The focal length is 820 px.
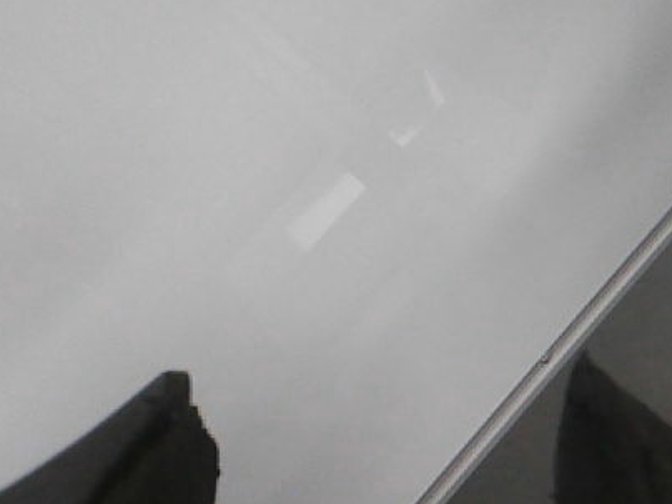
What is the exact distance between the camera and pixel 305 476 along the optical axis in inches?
14.33

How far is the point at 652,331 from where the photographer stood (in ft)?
3.24

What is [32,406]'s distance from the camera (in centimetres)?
28.8

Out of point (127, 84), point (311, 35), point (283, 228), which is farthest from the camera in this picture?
point (283, 228)

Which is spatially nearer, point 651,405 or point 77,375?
point 77,375

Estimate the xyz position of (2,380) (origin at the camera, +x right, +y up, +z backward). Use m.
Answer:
(-0.109, -0.042, -0.279)

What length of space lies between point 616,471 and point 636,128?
31.3 cm

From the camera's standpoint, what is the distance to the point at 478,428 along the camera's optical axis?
40.5 centimetres

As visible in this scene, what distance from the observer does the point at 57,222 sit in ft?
0.88

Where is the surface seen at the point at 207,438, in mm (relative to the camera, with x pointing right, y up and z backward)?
(-18, -26, -117)

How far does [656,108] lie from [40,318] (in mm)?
279

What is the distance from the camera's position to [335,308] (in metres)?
0.33

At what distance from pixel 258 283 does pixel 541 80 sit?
142mm

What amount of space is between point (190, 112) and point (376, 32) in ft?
0.24

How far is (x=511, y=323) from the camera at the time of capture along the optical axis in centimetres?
38.5

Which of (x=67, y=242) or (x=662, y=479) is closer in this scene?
(x=662, y=479)

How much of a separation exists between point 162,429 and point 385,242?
23.9 cm

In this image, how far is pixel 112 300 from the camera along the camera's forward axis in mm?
288

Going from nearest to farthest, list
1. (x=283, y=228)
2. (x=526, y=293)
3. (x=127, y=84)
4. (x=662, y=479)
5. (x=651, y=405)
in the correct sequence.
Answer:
1. (x=662, y=479)
2. (x=127, y=84)
3. (x=283, y=228)
4. (x=526, y=293)
5. (x=651, y=405)

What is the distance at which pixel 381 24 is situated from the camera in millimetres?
291

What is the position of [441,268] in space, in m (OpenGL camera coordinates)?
(0.045, -0.007, -0.348)

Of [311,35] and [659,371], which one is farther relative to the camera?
[659,371]

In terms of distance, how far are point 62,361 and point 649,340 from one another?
0.85 meters
